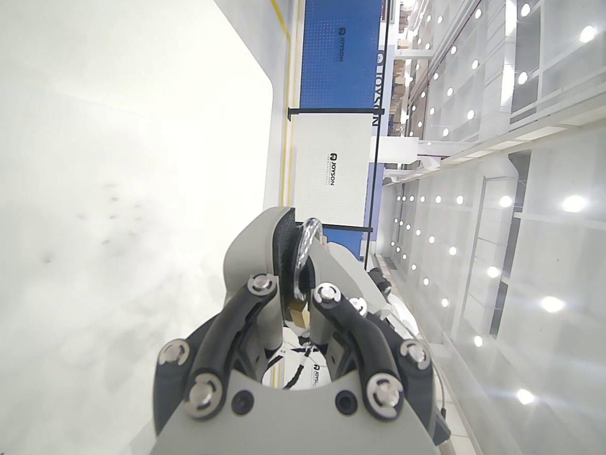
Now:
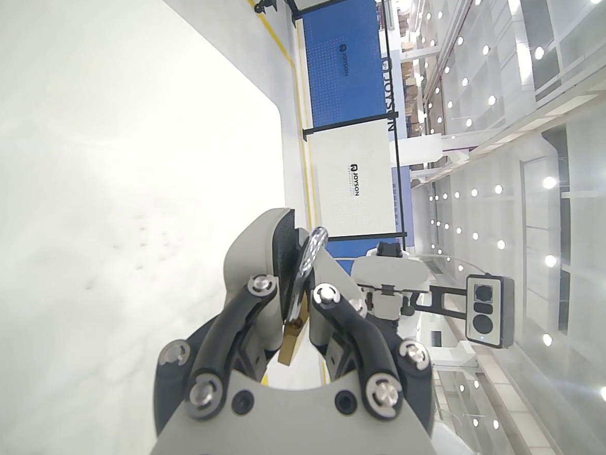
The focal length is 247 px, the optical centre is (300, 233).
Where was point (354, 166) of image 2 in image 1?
[334, 155]
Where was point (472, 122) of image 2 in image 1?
[449, 132]
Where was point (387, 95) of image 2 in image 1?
[376, 89]
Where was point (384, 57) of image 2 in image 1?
[380, 49]
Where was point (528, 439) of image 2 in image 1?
[449, 427]
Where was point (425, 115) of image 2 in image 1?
[407, 117]
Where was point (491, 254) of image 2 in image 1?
[443, 258]
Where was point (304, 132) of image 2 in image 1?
[289, 110]
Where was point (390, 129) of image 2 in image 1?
[373, 124]
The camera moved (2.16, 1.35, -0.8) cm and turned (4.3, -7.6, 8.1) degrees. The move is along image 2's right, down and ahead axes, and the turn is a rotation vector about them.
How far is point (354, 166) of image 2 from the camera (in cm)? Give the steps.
Same point in image 1: (334, 155)
Lens distortion: small
With the camera's turn undone = (334, 155) rotated by (-4.3, 7.6, -8.1) degrees = (357, 167)
Parallax in x = 357 − 354 = 3 px, too small to triangulate
Depth by eye ≈ 293.3 cm
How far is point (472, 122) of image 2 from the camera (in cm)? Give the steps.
Same point in image 1: (449, 132)
Lens distortion: too large to triangulate
Depth by eye ≈ 880.6 cm
